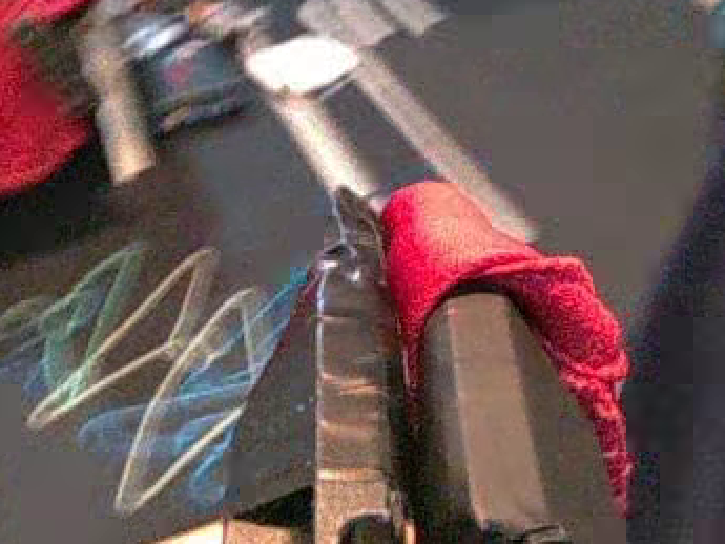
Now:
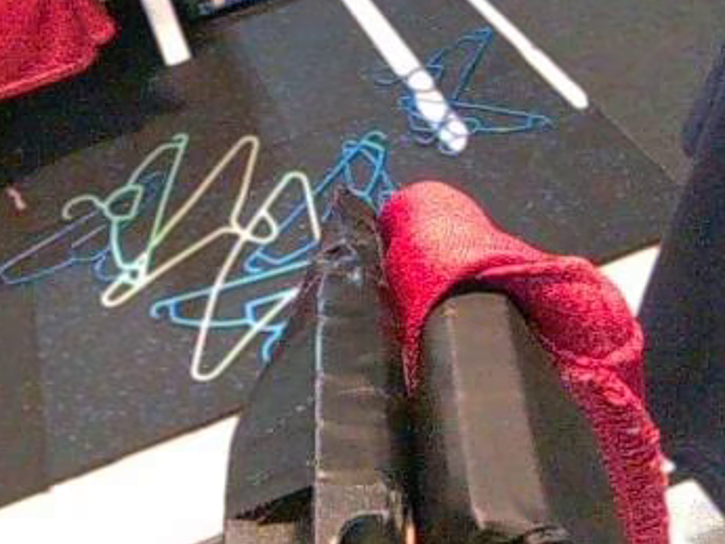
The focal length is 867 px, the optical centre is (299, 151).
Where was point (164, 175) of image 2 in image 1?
[105, 292]
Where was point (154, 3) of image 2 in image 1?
[116, 116]
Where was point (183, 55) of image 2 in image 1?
[139, 170]
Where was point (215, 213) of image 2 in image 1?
[153, 333]
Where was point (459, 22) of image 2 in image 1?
[411, 155]
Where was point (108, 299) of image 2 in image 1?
[35, 417]
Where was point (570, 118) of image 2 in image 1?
hidden
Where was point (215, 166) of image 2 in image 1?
[158, 286]
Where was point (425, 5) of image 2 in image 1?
[380, 136]
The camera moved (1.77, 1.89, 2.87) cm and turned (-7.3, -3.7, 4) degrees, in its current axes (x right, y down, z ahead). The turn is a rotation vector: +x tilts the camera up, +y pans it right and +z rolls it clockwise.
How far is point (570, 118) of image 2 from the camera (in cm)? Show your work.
Match in image 1: hidden, so can't triangulate
Depth ≈ 128.8 cm
